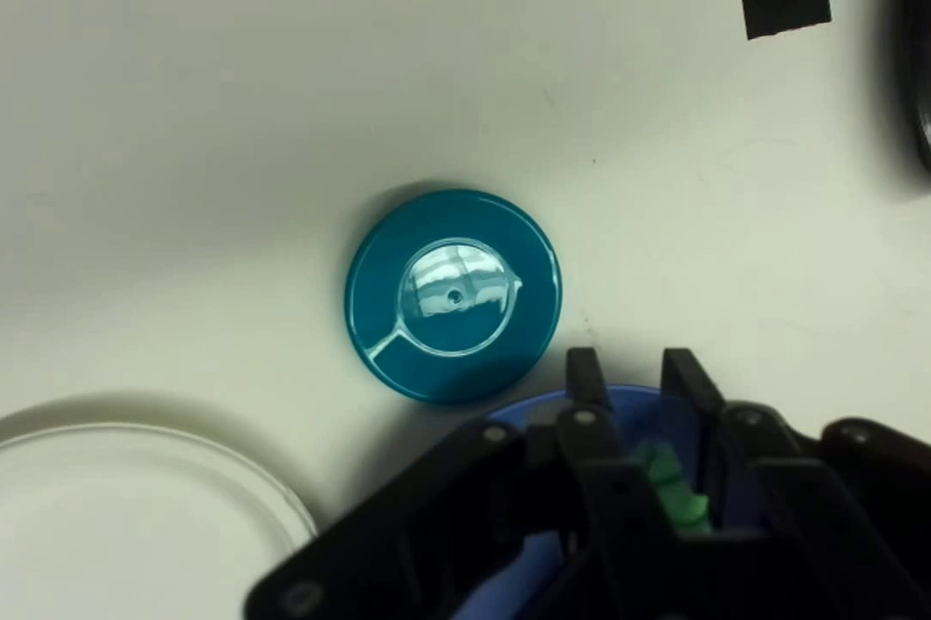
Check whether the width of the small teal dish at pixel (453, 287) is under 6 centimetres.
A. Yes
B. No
B
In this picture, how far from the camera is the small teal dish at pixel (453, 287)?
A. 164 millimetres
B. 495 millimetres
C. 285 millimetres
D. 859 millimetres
C
